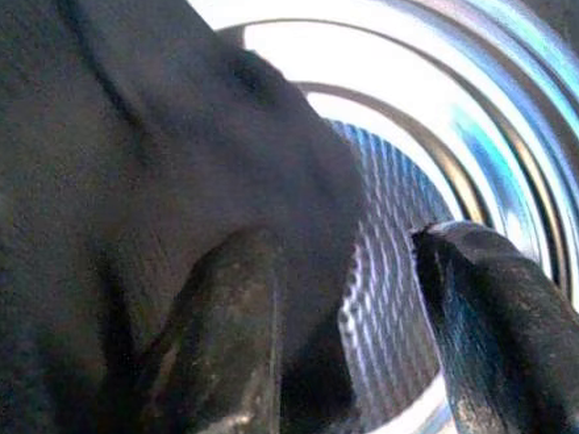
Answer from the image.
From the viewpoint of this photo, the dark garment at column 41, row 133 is 8 centimeters away.
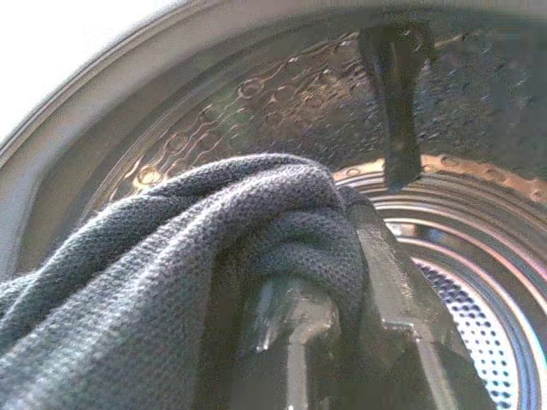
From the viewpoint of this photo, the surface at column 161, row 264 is 5 centimeters away.
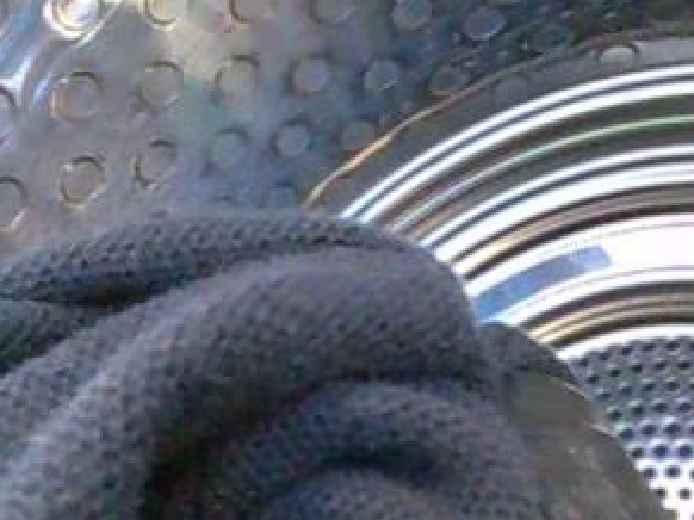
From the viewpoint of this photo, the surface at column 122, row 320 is 6 centimeters away.
